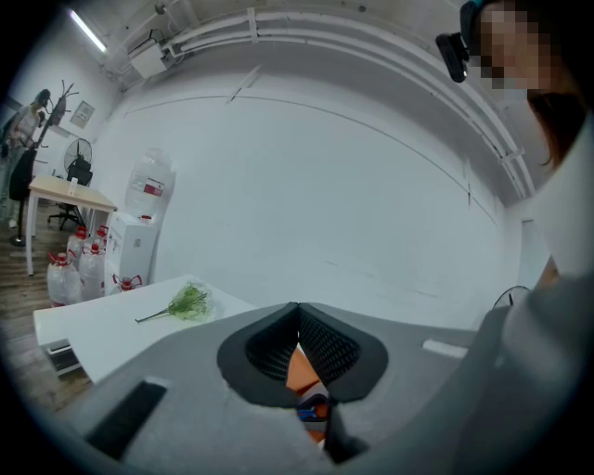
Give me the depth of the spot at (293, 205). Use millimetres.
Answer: 843 millimetres
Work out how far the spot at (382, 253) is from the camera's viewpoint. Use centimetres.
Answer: 82.4 centimetres
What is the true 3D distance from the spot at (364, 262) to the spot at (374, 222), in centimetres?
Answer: 26.5 centimetres
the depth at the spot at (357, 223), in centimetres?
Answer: 83.6 centimetres
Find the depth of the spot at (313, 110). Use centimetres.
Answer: 88.7 centimetres
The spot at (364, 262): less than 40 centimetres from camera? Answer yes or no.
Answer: no
